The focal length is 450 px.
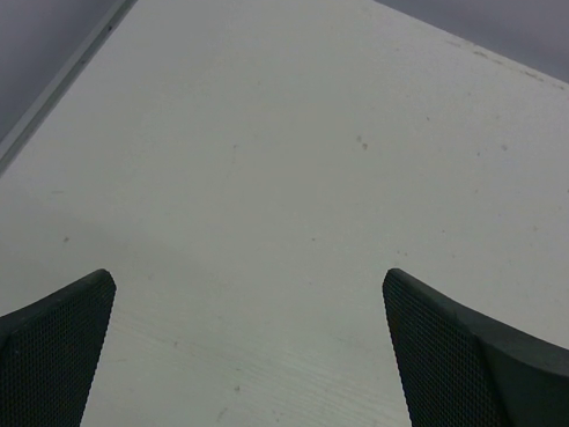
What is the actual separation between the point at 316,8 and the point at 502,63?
0.261 meters

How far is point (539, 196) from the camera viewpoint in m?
0.522

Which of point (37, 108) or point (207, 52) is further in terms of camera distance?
point (207, 52)

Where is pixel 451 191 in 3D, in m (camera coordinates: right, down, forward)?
(0.182, -0.024, 0.497)

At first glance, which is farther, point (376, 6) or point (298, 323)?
point (376, 6)

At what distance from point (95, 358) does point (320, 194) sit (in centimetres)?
34.5

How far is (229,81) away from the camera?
498 millimetres

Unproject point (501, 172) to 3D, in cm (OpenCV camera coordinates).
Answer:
(24.8, -4.6, 52.5)

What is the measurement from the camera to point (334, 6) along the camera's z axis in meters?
0.592

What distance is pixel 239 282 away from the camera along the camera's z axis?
398 millimetres

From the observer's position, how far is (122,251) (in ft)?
1.270

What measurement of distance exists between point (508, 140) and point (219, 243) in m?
0.376

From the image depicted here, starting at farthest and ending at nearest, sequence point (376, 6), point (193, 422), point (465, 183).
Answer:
point (376, 6)
point (465, 183)
point (193, 422)

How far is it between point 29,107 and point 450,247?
17.75 inches

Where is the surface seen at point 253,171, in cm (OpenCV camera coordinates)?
(-3.1, -4.1, 45.3)

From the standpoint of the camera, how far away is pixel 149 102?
1.520 feet

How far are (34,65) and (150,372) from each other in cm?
34.4

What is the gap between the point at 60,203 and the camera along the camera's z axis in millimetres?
395

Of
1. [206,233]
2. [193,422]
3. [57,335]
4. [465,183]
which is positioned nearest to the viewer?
[57,335]

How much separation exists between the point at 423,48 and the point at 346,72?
12.7cm

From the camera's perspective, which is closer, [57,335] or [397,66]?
[57,335]

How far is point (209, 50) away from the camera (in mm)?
512

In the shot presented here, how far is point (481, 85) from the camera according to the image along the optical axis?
586mm
